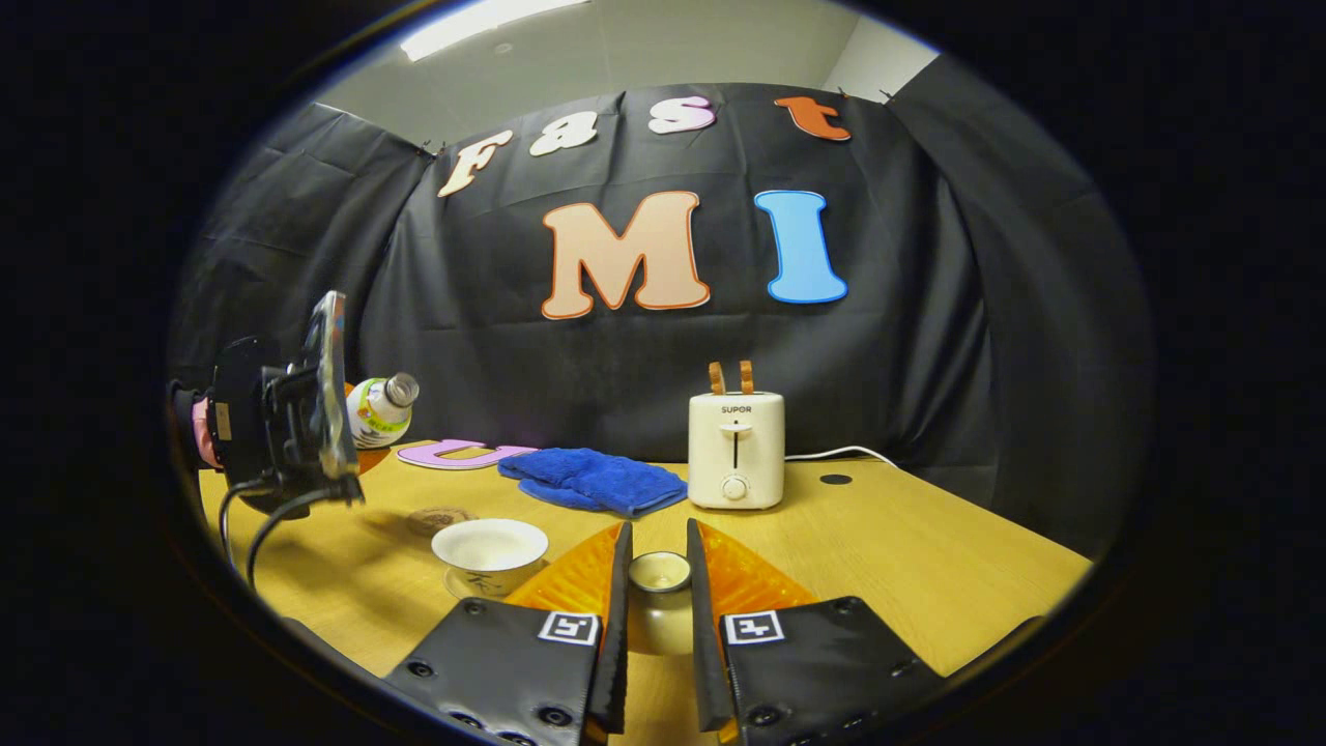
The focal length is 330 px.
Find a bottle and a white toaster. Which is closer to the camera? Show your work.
Bottle: pixel (379, 400), depth ≈ 24.6 cm
White toaster: pixel (733, 449), depth ≈ 40.7 cm
Depths: 24.6 < 40.7
Closer to the camera: bottle
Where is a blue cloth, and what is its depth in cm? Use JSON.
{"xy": [577, 478], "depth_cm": 49.5}
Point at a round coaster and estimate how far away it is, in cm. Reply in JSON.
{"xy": [430, 519], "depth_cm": 31.5}
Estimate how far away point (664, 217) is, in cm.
68.2
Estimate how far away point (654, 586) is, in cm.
9.9
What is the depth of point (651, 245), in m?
0.690
